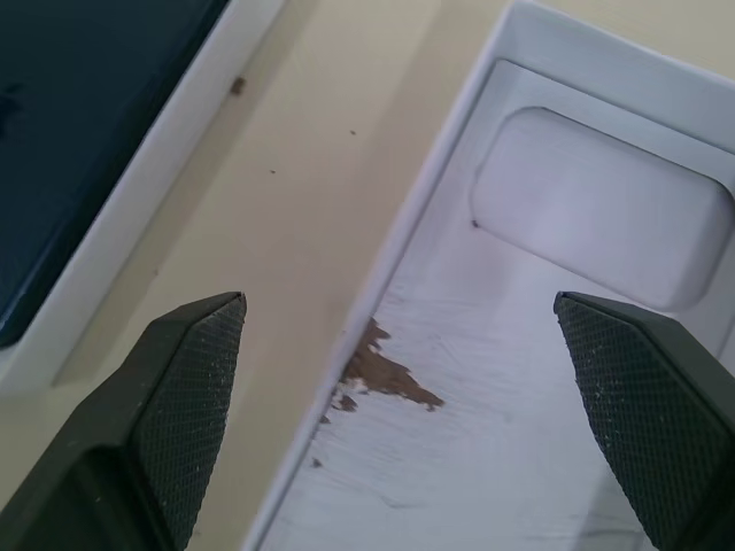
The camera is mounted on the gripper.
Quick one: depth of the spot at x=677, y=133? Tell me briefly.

Seen from the camera, the spot at x=677, y=133 lies at a depth of 0.164 m.

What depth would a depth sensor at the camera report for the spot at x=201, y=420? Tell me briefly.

From the viewpoint of this photo, the spot at x=201, y=420 is 0.076 m away.

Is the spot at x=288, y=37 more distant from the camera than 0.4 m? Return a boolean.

false

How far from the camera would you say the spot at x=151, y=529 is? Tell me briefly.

The spot at x=151, y=529 appears at a camera distance of 0.062 m.

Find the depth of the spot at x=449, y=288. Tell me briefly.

In camera coordinates, the spot at x=449, y=288 has a depth of 0.159 m.

